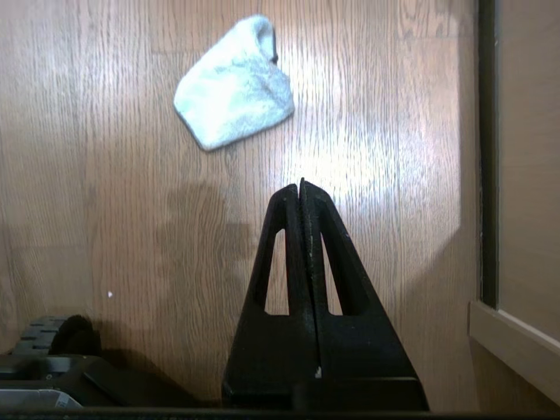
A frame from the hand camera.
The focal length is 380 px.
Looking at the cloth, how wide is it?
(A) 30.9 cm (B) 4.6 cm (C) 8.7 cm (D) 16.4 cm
D
